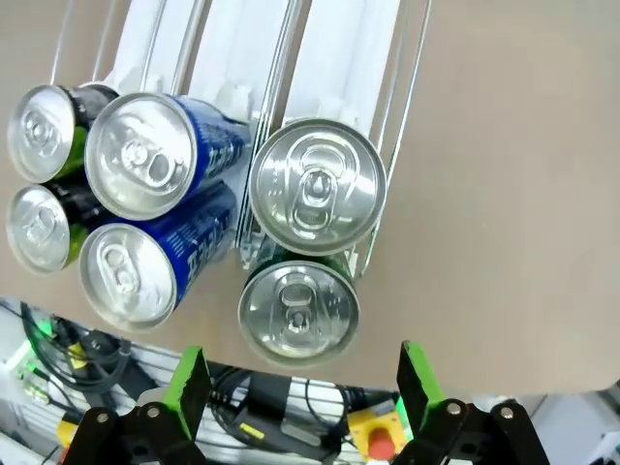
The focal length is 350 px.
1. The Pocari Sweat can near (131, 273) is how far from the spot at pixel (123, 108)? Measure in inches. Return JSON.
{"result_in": 2.8}
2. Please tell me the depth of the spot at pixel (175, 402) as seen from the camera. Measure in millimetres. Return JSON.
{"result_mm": 97}
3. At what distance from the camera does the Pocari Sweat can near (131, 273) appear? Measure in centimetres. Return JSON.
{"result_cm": 14.0}
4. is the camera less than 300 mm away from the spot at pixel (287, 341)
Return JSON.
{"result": true}
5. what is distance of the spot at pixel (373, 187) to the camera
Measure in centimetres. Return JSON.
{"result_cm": 13.1}
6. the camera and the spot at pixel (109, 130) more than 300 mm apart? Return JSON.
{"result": false}
